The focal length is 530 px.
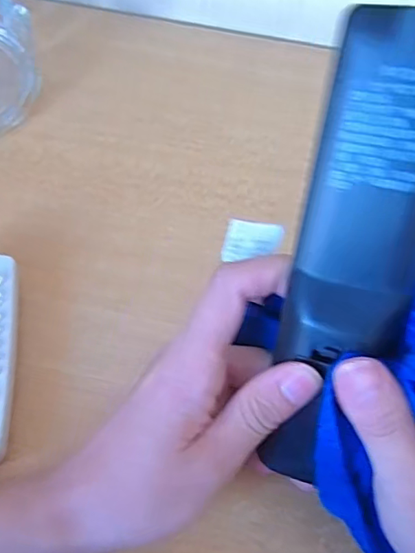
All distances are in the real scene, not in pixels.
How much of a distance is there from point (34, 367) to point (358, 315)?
16.6 centimetres

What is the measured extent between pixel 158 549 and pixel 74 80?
0.301 m

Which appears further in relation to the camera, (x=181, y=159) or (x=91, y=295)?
(x=181, y=159)

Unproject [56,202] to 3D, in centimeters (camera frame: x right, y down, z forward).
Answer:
(-9.4, -4.5, 33.2)

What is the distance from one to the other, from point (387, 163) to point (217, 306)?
0.247 ft

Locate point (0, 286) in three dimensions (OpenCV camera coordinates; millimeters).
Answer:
(-110, 5, 273)

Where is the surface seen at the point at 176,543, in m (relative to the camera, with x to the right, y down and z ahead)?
(-0.015, 0.133, 0.246)

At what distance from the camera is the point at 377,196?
0.632ft

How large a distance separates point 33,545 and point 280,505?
12.8 centimetres

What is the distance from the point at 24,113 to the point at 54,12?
9.7cm

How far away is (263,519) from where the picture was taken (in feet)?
0.841

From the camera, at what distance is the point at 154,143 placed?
1.185ft

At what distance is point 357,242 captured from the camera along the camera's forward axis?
0.650 feet

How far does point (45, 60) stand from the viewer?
14.77 inches

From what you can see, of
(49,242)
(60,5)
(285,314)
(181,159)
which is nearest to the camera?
(285,314)

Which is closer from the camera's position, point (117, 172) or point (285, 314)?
point (285, 314)

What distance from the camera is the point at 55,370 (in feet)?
0.895

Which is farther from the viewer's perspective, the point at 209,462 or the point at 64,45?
the point at 64,45

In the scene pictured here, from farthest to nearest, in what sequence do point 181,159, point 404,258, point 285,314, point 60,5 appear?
1. point 60,5
2. point 181,159
3. point 285,314
4. point 404,258

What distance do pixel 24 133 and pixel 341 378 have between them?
262 mm

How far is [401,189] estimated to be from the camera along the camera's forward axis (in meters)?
0.190

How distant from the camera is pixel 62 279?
0.307m

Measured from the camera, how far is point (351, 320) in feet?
0.670
